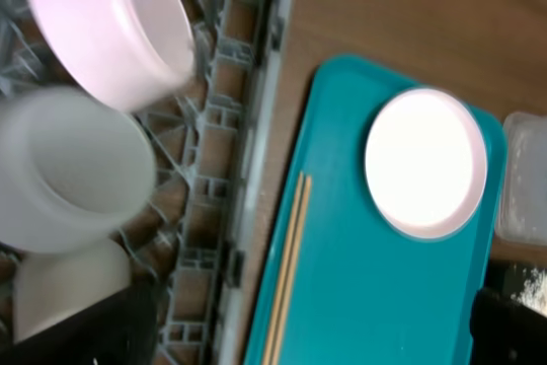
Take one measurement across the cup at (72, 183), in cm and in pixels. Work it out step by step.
Physical size ≈ 10.4 cm
Edges: (72, 89), (72, 248)
Apparent size = 248 - 89 = 159 px
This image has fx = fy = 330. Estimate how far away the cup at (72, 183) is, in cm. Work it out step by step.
Depth = focal length · physical size / apparent size = 330 · 10.4 / 159 = 21.6 cm
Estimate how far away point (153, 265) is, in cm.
31.1
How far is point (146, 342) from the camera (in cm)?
9.1
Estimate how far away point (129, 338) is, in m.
0.08
